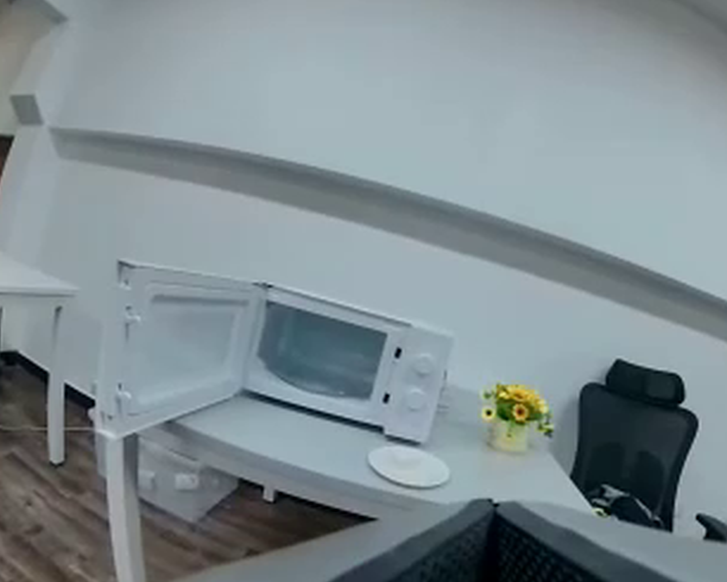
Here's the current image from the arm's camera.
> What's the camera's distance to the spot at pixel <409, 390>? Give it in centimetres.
The spot at pixel <409, 390> sits about 74cm away.
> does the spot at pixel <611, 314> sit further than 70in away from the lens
nope
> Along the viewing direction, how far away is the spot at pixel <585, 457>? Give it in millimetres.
Around 1113mm.
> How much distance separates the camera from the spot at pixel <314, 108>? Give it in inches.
It's 62in away.
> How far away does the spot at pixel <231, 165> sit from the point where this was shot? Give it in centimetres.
179cm, roughly.
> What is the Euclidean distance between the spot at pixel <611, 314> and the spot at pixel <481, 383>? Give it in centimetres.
I get 69cm.
